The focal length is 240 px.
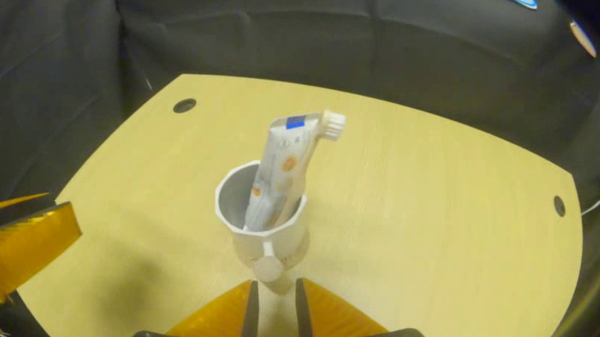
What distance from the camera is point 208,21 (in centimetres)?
53.0

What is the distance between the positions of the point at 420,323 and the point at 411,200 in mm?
232

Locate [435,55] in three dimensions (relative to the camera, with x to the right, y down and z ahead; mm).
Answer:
(297, -276, 397)

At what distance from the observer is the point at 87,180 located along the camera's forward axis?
398mm

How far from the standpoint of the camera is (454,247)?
1.021 feet

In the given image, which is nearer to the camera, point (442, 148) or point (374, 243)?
point (374, 243)

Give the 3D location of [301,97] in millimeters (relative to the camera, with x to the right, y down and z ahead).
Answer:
(7, -202, 576)

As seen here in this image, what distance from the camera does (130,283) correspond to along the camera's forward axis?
264 mm

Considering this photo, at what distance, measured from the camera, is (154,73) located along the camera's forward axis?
686 millimetres

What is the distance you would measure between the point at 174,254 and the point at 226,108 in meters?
0.404

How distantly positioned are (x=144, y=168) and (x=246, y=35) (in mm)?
462

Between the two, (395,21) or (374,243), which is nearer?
(374,243)

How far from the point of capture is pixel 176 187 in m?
0.394

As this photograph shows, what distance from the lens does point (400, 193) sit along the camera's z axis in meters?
0.389

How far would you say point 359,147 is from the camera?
464 mm

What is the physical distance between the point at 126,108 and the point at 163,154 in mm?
572

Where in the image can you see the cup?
(287,243)

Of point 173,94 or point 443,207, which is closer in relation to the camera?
point 443,207
